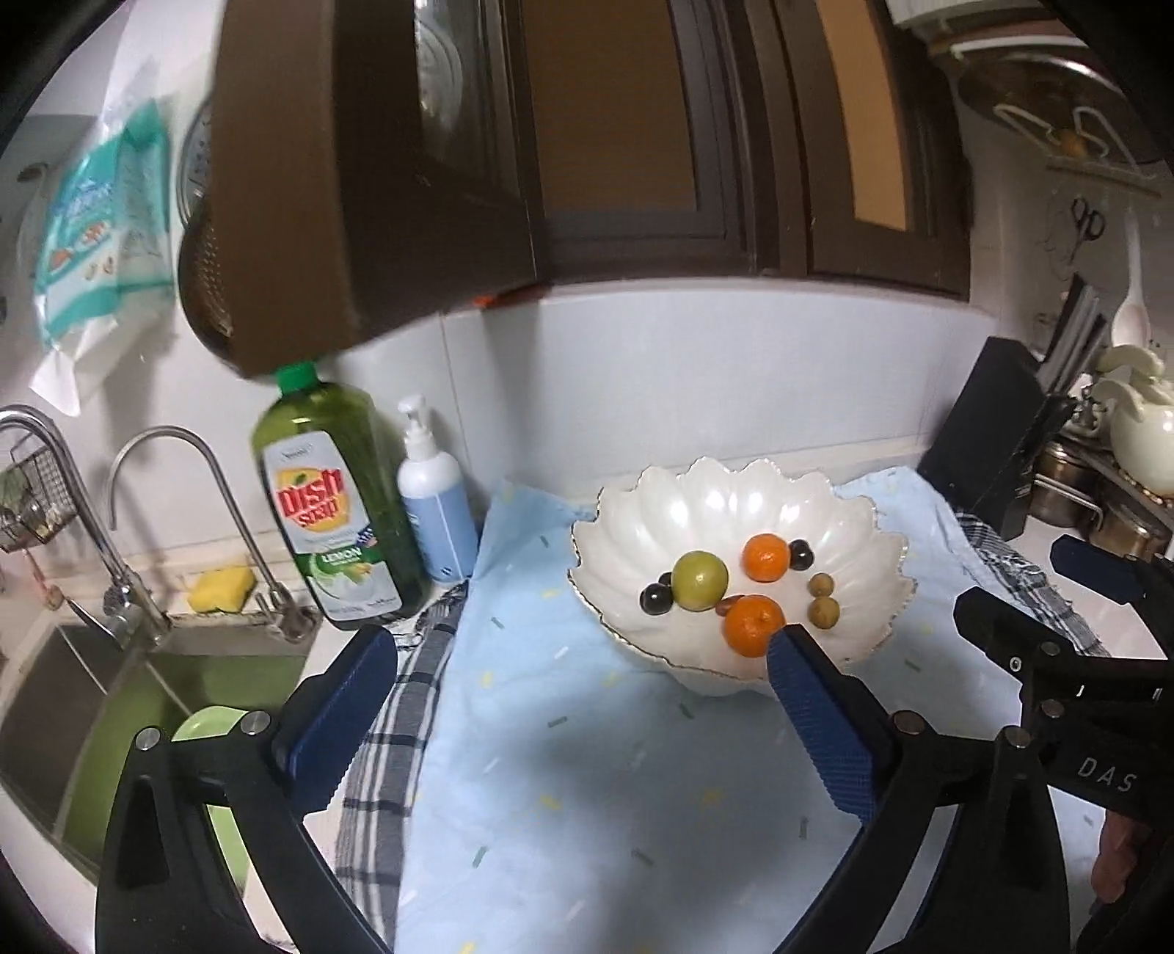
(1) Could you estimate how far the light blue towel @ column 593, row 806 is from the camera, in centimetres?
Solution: It's about 23 cm away.
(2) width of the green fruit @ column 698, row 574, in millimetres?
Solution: I'd put it at 46 mm.
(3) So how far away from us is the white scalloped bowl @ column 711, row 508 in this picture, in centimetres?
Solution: Approximately 45 cm.
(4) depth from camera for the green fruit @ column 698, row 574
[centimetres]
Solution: 34 cm or so.
